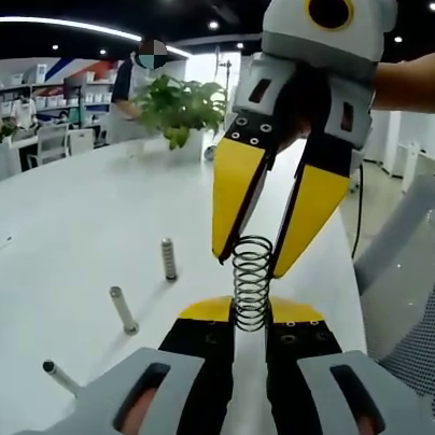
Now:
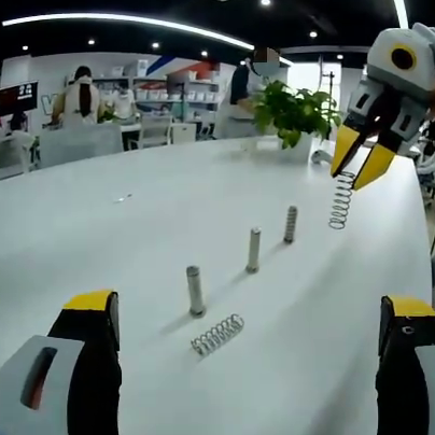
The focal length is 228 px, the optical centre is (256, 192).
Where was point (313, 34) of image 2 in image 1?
[214, 25]
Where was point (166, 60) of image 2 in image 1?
[65, 63]
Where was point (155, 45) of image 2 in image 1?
[55, 47]
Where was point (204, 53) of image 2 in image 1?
[102, 51]
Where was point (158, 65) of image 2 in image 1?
[57, 68]
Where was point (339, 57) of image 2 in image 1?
[239, 46]
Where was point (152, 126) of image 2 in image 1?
[49, 137]
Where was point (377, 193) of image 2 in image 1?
[279, 188]
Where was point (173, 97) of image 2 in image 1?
[71, 102]
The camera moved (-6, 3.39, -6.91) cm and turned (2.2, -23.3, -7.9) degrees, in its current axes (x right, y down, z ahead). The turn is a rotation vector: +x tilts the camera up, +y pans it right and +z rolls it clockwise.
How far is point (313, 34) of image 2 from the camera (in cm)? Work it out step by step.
In image 1: (214, 25)
Lens distortion: too large to triangulate
Estimated depth ≈ 384.3 cm
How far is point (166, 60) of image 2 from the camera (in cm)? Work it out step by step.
In image 1: (65, 63)
Lens distortion: too large to triangulate
Estimated depth ≈ 419.9 cm
